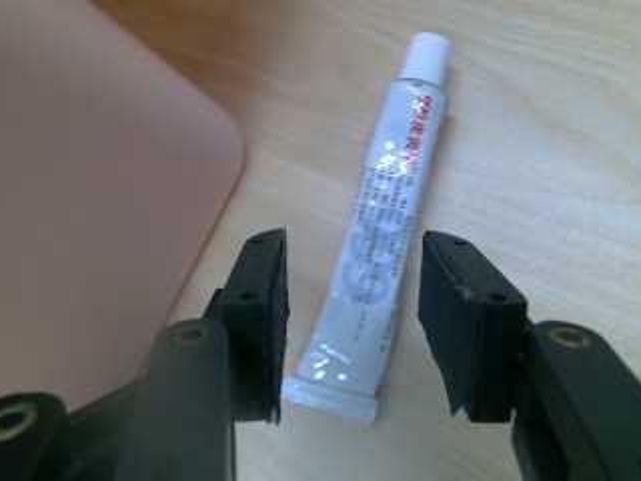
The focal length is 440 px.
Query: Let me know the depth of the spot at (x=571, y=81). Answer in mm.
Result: 143 millimetres
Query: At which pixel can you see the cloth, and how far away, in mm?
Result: cloth not found
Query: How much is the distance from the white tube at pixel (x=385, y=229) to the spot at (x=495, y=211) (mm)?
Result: 38 millimetres
